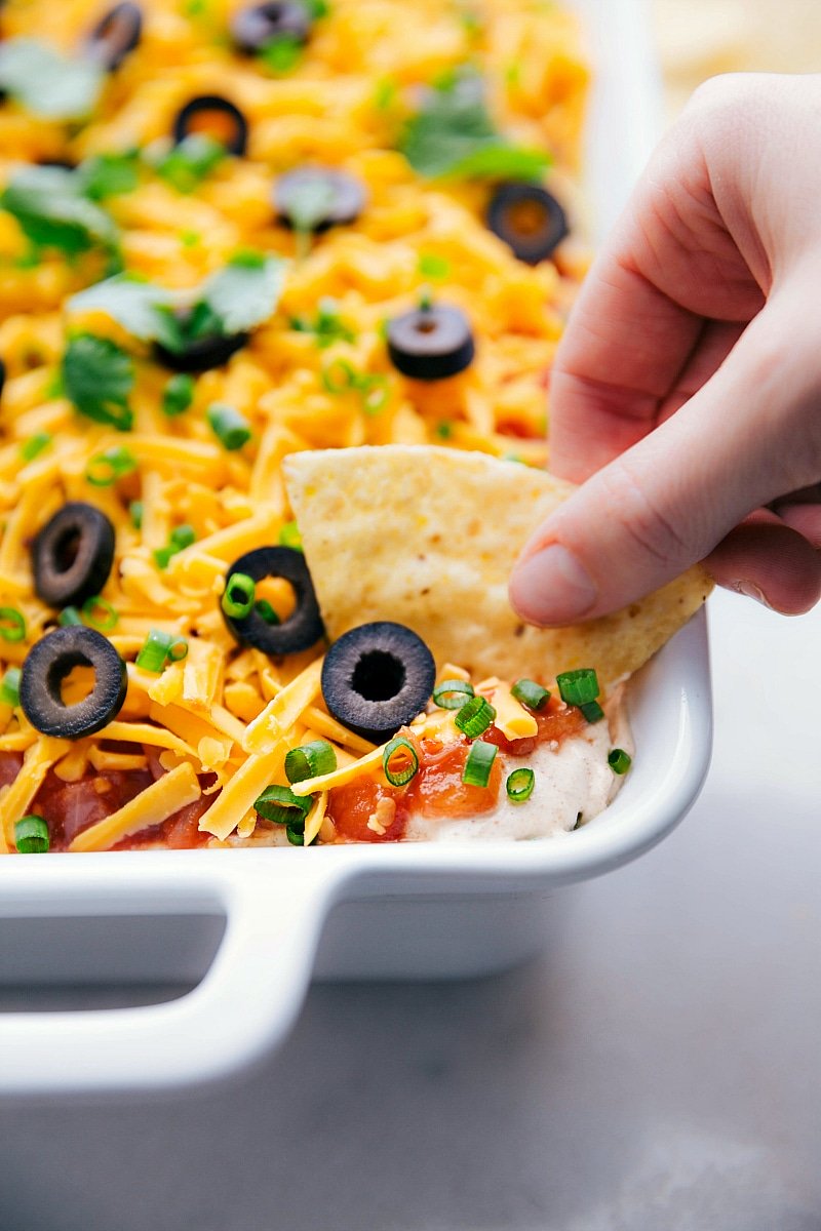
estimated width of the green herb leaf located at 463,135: 0.03 metres
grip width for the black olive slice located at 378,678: 0.02 metres
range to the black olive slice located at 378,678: 0.28 metres
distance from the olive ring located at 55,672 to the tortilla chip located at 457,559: 0.06 metres
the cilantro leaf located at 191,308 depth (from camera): 0.33 metres
